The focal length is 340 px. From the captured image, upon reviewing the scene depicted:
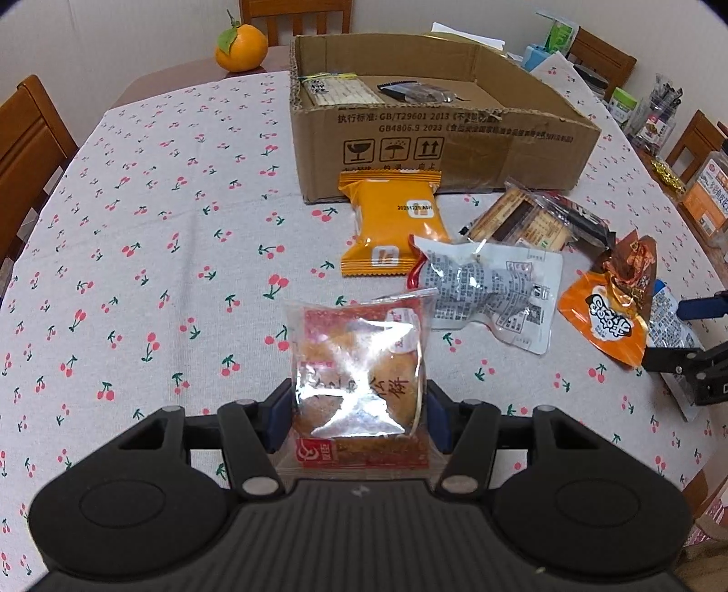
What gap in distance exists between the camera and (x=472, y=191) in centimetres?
25.2

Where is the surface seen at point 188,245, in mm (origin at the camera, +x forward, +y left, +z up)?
(211, 119, 42)

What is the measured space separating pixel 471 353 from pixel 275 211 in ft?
0.533

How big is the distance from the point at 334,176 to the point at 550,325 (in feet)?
0.554

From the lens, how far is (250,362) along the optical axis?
171 mm

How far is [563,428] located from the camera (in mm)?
80

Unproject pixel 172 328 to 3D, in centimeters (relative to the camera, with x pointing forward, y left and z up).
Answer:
(17.8, 11.1, -1.3)

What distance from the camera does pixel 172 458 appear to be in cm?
6.2

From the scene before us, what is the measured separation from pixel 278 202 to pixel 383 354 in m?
0.153

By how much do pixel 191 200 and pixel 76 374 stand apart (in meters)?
0.157

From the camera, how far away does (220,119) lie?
0.994 ft

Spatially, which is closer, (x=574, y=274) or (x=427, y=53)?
(x=574, y=274)

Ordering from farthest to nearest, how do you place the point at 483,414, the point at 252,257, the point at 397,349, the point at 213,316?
the point at 252,257, the point at 213,316, the point at 397,349, the point at 483,414

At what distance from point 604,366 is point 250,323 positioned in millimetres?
226

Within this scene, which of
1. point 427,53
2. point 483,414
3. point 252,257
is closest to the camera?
point 483,414

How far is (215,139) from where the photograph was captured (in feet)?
0.930

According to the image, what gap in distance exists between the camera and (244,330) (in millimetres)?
181

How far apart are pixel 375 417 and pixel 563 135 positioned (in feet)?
0.816

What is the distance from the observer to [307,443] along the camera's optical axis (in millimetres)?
127

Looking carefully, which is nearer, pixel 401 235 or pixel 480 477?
pixel 480 477

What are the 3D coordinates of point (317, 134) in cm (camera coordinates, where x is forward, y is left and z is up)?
(18.6, 2.6, 10.4)

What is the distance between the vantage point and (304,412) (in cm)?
13.0

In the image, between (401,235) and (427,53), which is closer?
(401,235)
